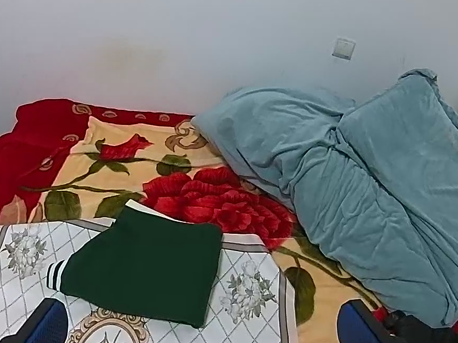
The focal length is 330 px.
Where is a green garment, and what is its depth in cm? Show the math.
Pixel: (152, 268)
Edge pixels: (78, 250), (215, 279)
Apparent size = sqrt((215 - 78)^2 + (279 - 250)^2) = 140 px
True size: about 35.4 cm
Distance = focal length * true size / apparent size = 330 * 35.4 / 140 = 83.4 cm
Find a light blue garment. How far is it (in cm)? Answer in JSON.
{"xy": [392, 189], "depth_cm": 81.5}
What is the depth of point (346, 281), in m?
0.86
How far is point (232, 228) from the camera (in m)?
0.95
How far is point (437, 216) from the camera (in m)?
0.75
